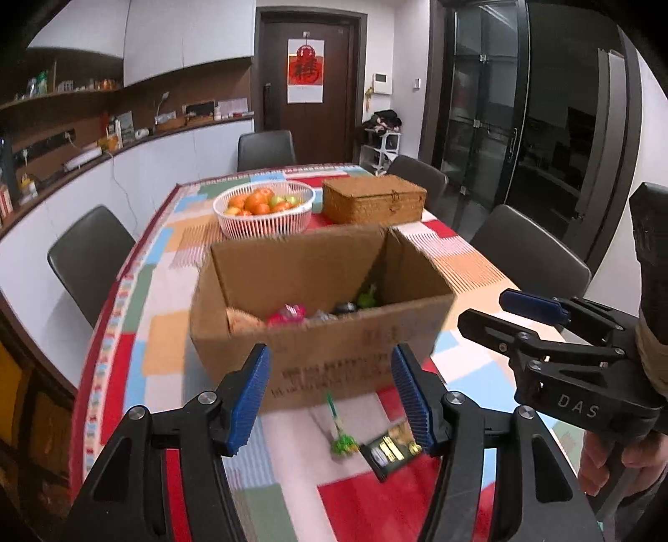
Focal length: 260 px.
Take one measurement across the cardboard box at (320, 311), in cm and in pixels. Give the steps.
Real size ~ 18.3 cm
Edges: (311, 232), (331, 392)
Size in the image = sqrt((331 - 311)**2 + (392 - 232)**2) = 161 px
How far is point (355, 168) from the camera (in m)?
1.13
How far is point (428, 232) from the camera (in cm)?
63.1
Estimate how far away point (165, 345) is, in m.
0.33
